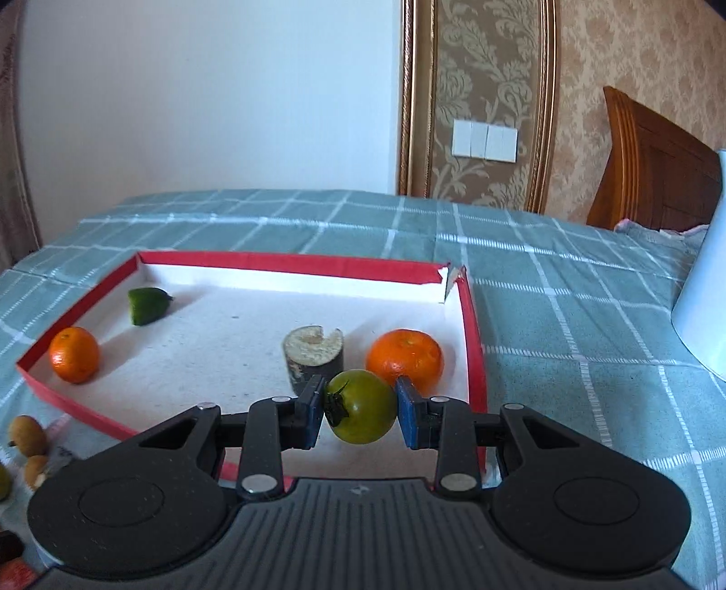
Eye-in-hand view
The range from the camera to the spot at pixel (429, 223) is 17.9 inches.
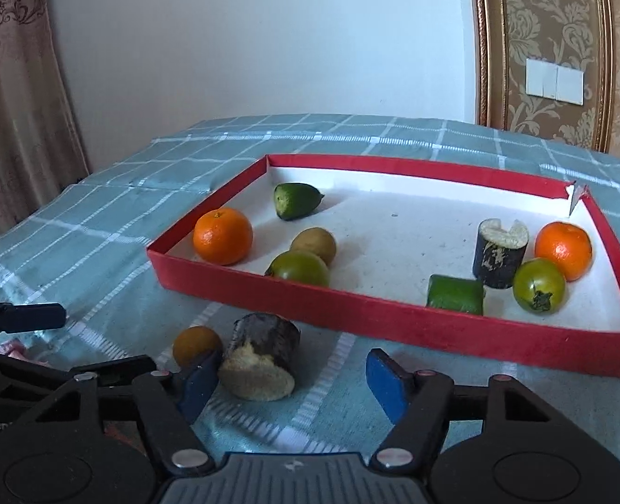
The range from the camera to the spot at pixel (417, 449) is 2.3 inches.
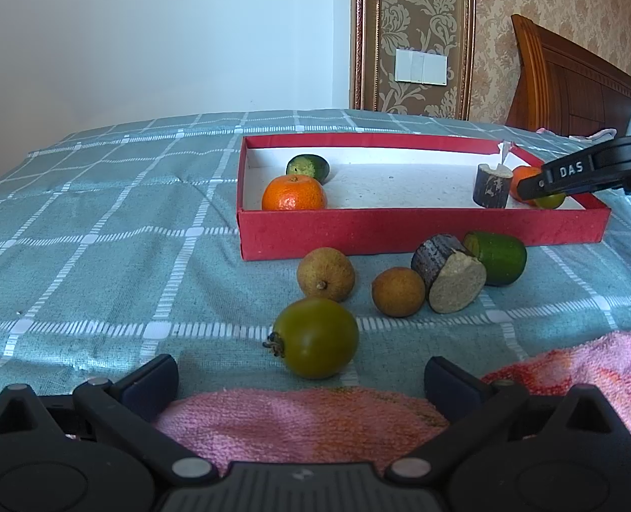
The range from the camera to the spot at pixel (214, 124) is 22.2 inches.
